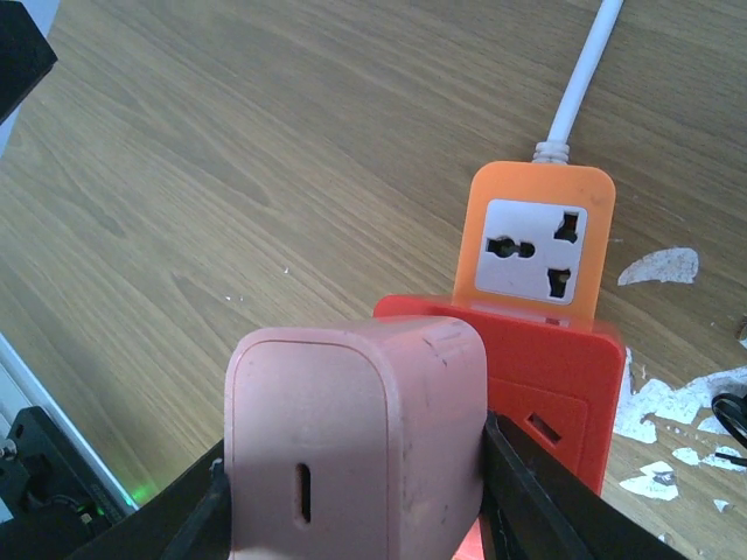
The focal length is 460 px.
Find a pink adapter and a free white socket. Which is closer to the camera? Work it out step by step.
Pink adapter: at (356, 419), depth ≈ 6.4 cm
Free white socket: at (532, 239), depth ≈ 16.0 cm
Compare the depths: 6.4 < 16.0
Closer: pink adapter
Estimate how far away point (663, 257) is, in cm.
16.9
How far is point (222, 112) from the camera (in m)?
0.259
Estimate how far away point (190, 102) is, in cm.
26.9
